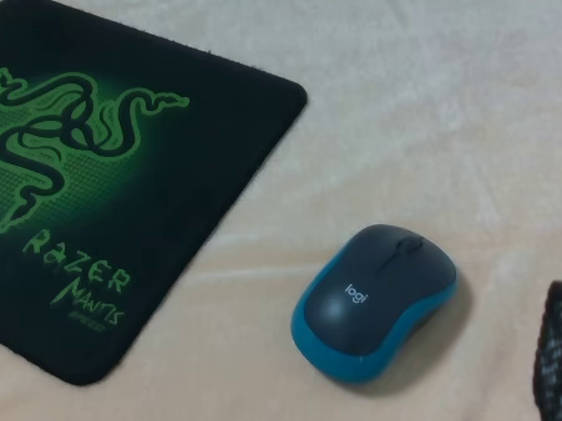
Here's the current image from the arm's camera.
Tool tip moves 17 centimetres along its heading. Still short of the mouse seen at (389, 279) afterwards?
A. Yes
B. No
A.
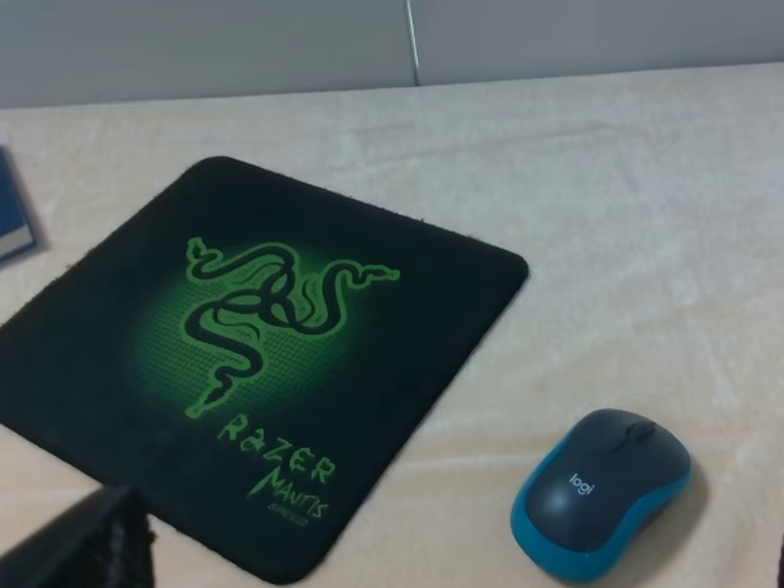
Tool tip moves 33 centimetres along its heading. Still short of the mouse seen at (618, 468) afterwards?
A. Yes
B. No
B.
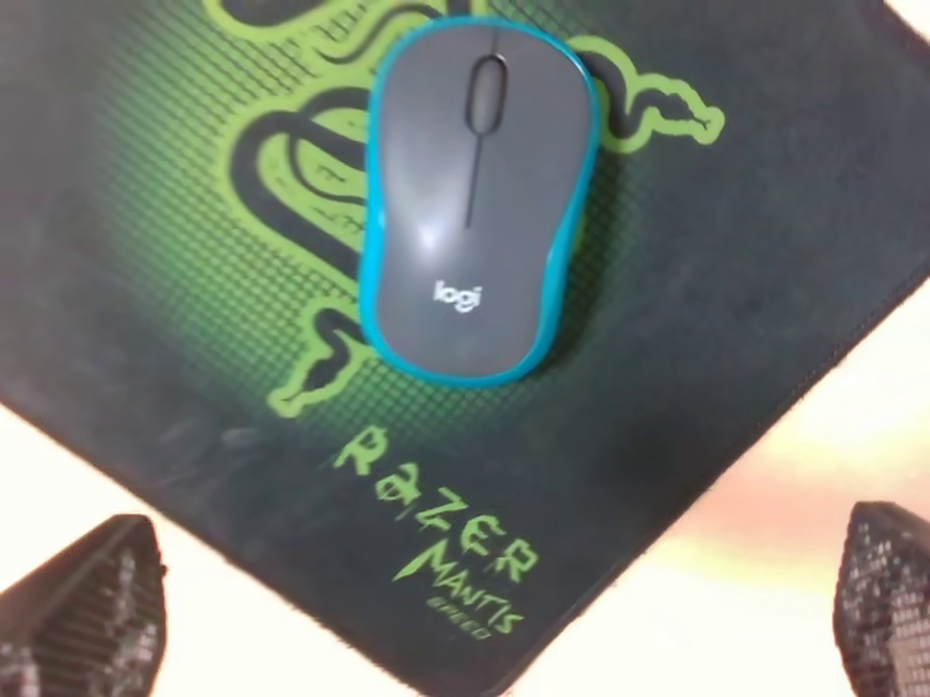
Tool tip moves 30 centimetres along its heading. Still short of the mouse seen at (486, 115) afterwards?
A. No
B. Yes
A.
